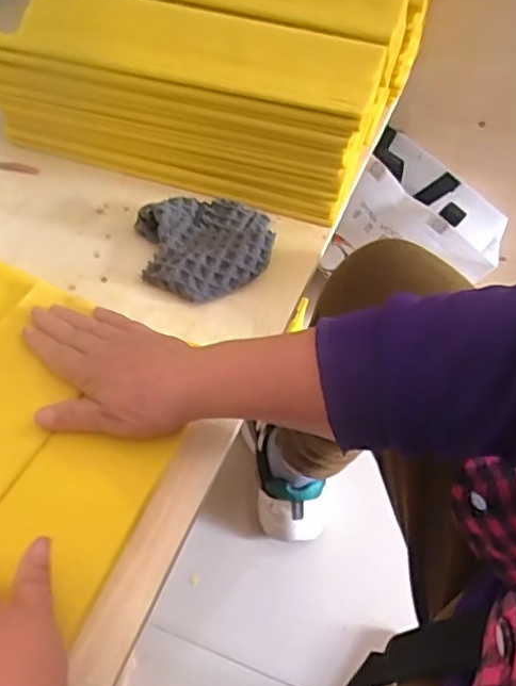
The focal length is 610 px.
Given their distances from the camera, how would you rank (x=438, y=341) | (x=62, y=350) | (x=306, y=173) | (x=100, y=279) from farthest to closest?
(x=306, y=173) → (x=100, y=279) → (x=62, y=350) → (x=438, y=341)

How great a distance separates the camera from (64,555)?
361mm

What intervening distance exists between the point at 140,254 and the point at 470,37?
2.081ft

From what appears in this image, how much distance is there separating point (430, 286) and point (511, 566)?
23.4cm

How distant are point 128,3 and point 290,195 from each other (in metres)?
0.259

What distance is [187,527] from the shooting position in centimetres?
38.4

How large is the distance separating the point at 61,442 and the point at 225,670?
0.443 m

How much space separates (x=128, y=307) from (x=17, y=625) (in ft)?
0.903

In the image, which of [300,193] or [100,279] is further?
[300,193]

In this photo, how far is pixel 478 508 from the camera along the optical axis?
35.7 centimetres

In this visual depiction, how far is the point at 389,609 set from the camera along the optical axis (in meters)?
0.774

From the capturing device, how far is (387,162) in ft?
2.984

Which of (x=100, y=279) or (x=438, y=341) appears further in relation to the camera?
(x=100, y=279)

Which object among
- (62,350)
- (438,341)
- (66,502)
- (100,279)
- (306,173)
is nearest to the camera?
(438,341)

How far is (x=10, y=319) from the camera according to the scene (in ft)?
1.524

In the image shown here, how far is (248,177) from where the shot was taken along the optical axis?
599 mm

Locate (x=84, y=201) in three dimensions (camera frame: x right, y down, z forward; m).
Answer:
(-0.174, -0.141, 0.600)

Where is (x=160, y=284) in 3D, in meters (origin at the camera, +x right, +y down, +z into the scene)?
(-0.085, -0.050, 0.522)

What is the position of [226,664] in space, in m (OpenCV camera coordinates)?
(-0.037, 0.373, 0.705)

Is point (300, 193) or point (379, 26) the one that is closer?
point (300, 193)

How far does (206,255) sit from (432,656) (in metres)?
0.343

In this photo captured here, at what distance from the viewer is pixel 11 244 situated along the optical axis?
1.809 feet

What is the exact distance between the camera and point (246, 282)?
0.527 m
